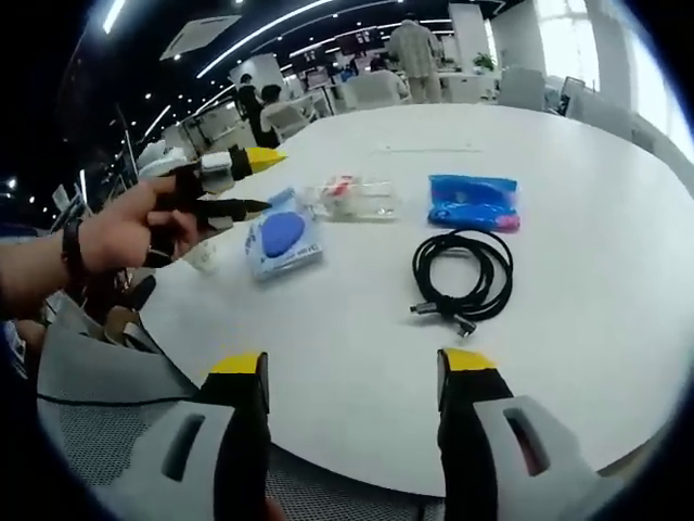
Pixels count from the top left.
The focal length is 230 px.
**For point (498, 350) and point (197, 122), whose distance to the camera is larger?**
point (197, 122)

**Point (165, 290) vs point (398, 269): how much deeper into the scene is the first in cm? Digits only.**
11.3

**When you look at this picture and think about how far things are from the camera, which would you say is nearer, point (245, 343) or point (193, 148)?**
point (245, 343)

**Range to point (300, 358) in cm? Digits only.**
21.1

